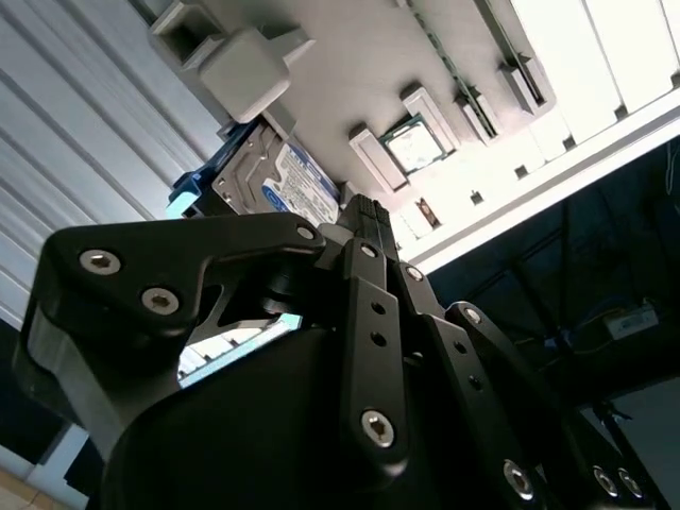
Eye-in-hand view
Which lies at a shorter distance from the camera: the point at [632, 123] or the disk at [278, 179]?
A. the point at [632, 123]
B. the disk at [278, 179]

B

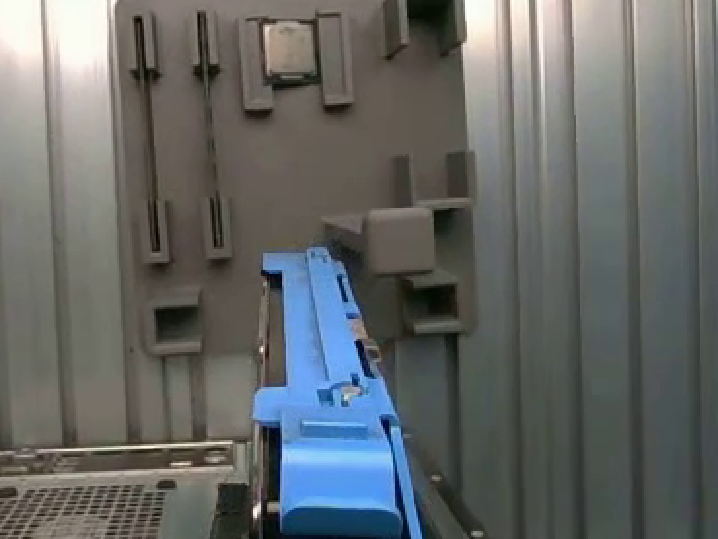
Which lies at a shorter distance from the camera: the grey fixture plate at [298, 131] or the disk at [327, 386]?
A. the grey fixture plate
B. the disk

B

